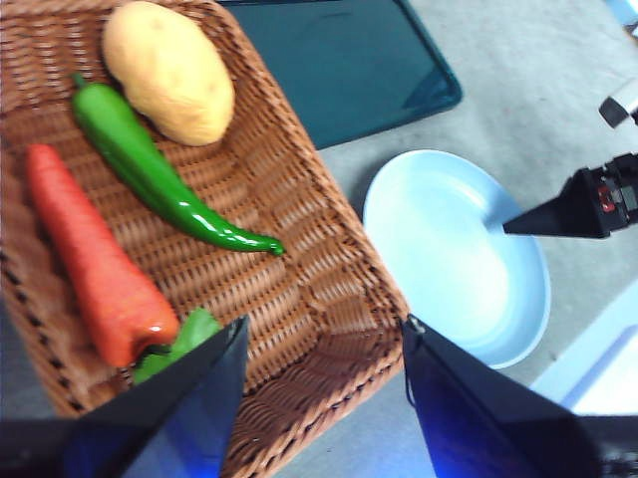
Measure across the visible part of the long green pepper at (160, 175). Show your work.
Physical span ≈ 14.4 cm
Edge pixels: (73, 95), (244, 251)
Span in the image = √((244 − 73)² + (251 − 95)²) = 231 px
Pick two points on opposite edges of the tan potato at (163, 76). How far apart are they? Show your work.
Physical span ≈ 6.6 cm
Edge pixels: (128, 100), (213, 44)
Span in the image = √((213 − 128)² + (100 − 44)²) = 102 px
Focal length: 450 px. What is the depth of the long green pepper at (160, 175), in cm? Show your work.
Depth = focal length × physical span ÷ span in the image = 450 × 14.4 ÷ 231 = 28.1 cm
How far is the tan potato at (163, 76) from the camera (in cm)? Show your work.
Depth = focal length × physical span ÷ span in the image = 450 × 6.6 ÷ 102 = 29.1 cm
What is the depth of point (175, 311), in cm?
28.3
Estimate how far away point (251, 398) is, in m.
0.085
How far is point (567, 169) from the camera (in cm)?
55.9
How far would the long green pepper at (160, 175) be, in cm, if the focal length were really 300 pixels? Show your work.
Depth = focal length × physical span ÷ span in the image = 300 × 14.4 ÷ 231 = 18.7 cm
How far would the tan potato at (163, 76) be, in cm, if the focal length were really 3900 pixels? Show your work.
Depth = focal length × physical span ÷ span in the image = 3900 × 6.6 ÷ 102 = 252.4 cm
